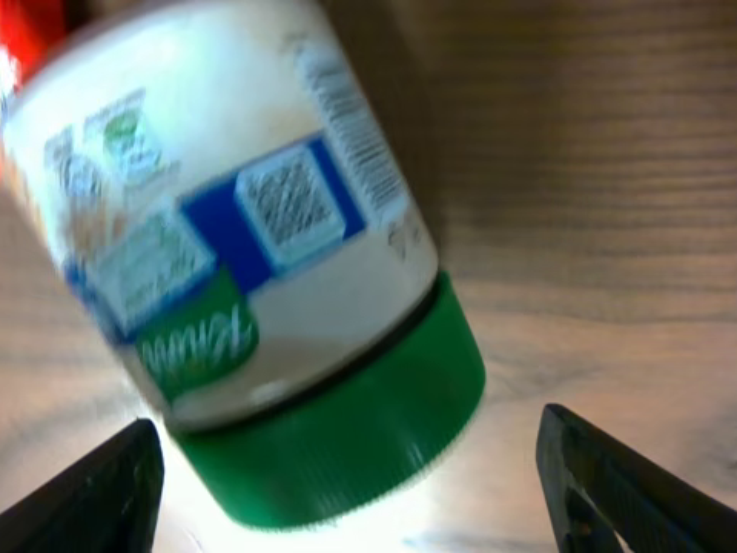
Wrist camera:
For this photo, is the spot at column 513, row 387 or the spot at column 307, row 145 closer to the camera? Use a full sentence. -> Of the spot at column 513, row 387 and the spot at column 307, row 145, the one in front from the camera's view is the spot at column 307, row 145.
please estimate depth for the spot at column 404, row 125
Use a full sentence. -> The spot at column 404, row 125 lies at roughly 133 millimeters from the camera.
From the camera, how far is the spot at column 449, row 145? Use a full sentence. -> The range from the camera to the spot at column 449, row 145 is 135 millimeters.
